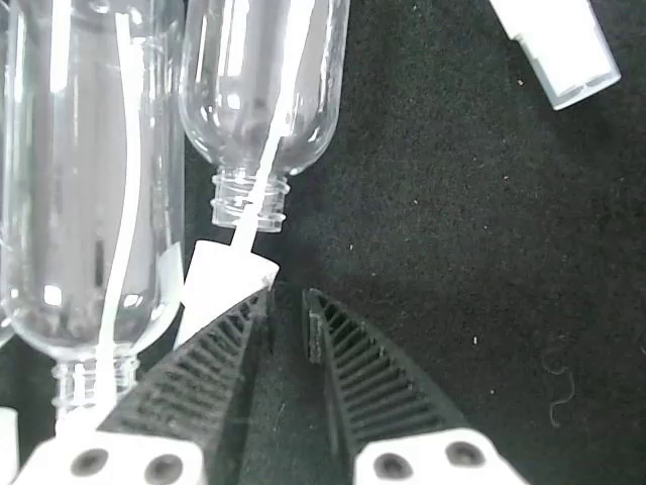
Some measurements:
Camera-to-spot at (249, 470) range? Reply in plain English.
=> Roughly 131 mm from the viewpoint.
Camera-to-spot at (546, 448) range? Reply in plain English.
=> Roughly 131 mm from the viewpoint.
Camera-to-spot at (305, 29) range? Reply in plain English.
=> Roughly 112 mm from the viewpoint.
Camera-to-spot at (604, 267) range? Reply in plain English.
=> Roughly 134 mm from the viewpoint.
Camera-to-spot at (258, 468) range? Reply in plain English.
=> Roughly 131 mm from the viewpoint.
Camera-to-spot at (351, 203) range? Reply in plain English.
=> Roughly 136 mm from the viewpoint.
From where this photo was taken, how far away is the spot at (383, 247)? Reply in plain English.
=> 135 mm or so.
